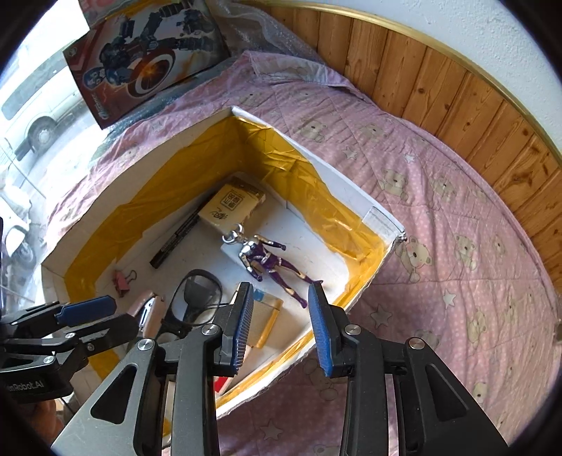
Of the tin at pixel (x=263, y=316) and the pink bear-print bedspread at pixel (x=439, y=246), the one sitting further away is the pink bear-print bedspread.
Of the surface at (x=402, y=96) and the surface at (x=309, y=214), the one sitting further away is the surface at (x=402, y=96).
Of the surface at (x=267, y=246) and the surface at (x=286, y=344), the one sitting further away is the surface at (x=267, y=246).
Seen from the camera, the surface at (x=386, y=322) lies at a depth of 22.1 cm.
The pink bear-print bedspread at pixel (x=439, y=246) lies at a distance from the surface at (x=402, y=96) of about 34.4 cm.
The surface at (x=371, y=294) lies at roughly 23.9 cm from the camera.
The actual distance between the surface at (x=286, y=344) and the surface at (x=386, y=322) is close to 12.2 cm.
The surface at (x=288, y=196) appears at a camera distance of 26.5 cm.
